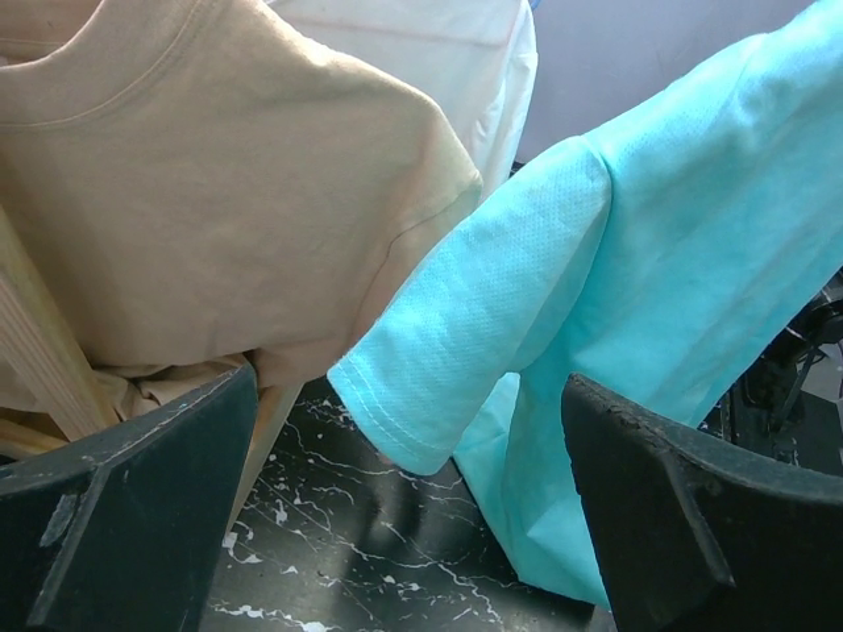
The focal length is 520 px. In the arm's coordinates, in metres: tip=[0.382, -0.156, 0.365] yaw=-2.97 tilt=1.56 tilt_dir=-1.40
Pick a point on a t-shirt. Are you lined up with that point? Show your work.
T-shirt: at (224, 187)
Where the gripper would land if it went straight down: (347, 615)
Gap right in the image ≈ -0.085 m
Gap up in the image ≈ 0.125 m
Image right, in the arm's axes = (cos(yaw), sin(yaw)) = (cos(-2.97), sin(-2.97)) = (-0.985, -0.171)
Image up, in the arm's axes = (-sin(yaw), cos(yaw)) = (0.171, -0.985)
Move = gap right · image right + gap up · image up = -0.085 · (-0.985, -0.171) + 0.125 · (0.171, -0.985) = (0.105, -0.109) m
Target = tip + move = (0.382, -0.156) + (0.105, -0.109) = (0.487, -0.265) m
Distance to move = √(0.105² + (-0.109)²) = 0.151 m
Lined up (within 0.02 m)? 0.151 ≥ 0.02, so no
